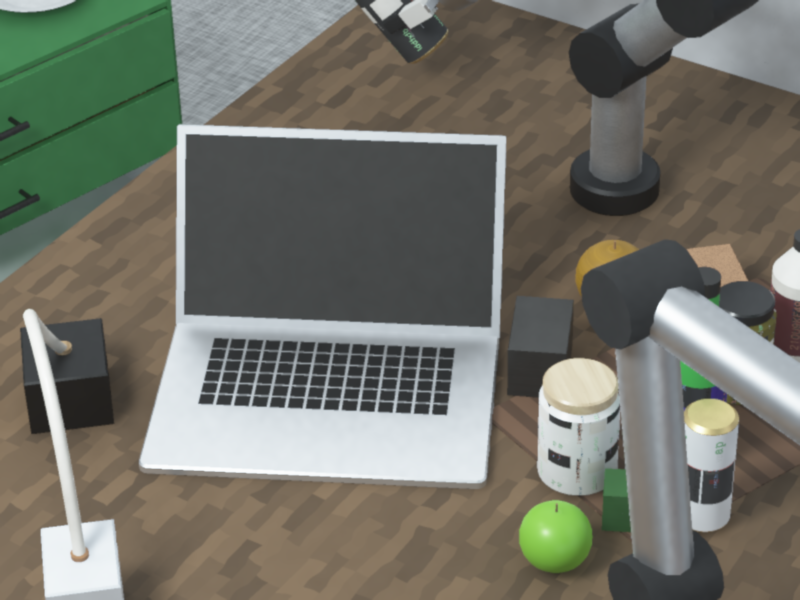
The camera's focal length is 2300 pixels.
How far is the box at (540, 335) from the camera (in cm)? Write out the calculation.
True span ≈ 10.9 cm
Endpoints: (536, 397), (543, 298)
Span in pixels = √((543 - 536)² + (397 - 298)²) = 99 px
Distance = focal length × true span / span in pixels = 2300 × 10.9 / 99 = 253.2 cm
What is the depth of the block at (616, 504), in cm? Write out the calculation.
True span ≈ 6.0 cm
Endpoints: (616, 469), (616, 530)
Span in pixels = 530 - 469 = 61 px
Distance = focal length × true span / span in pixels = 2300 × 6.0 / 61 = 226.2 cm
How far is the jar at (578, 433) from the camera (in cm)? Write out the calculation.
True span ≈ 13.8 cm
Endpoints: (577, 495), (580, 358)
Span in pixels = √((580 - 577)² + (495 - 358)²) = 137 px
Distance = focal length × true span / span in pixels = 2300 × 13.8 / 137 = 231.7 cm
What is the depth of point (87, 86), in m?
3.395
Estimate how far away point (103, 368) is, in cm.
238.2
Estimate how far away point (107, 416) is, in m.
2.408
